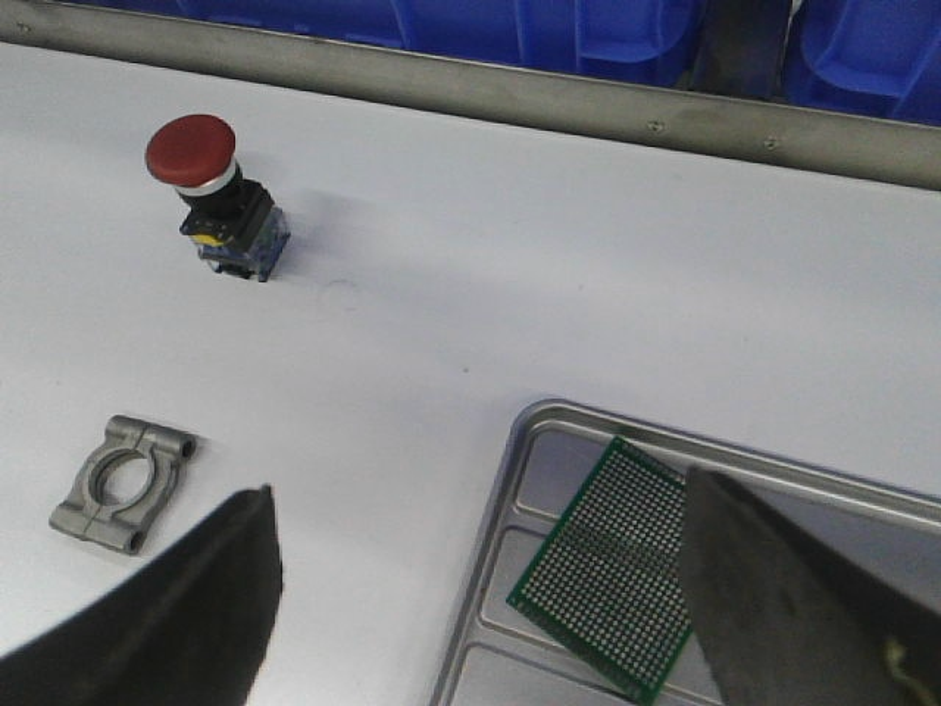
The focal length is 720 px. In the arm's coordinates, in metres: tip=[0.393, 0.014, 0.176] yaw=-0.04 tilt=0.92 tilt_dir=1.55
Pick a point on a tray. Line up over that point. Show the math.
Tray: pixel (502, 661)
Spot straight below the gripper: (501, 676)
Offset right in the image ≈ 0.000 m
Offset up in the image ≈ 0.005 m
Image right, in the arm's axes = (cos(yaw), sin(yaw)) = (cos(-0.04), sin(-0.04)) = (0.999, -0.040)
Image up, in the arm's axes = (-sin(yaw), cos(yaw)) = (0.040, 0.999)
Move = offset right * image right + offset up * image up = 0.000 * (0.999, -0.040) + 0.005 * (0.040, 0.999) = (0.000, 0.005) m
New position = tip + move = (0.393, 0.014) + (0.000, 0.005) = (0.393, 0.019) m
Length of the move = sqrt(0.000^2 + 0.005^2) = 0.005 m
Lined up already (within 0.02 m)? 0.005 < 0.02, so yes
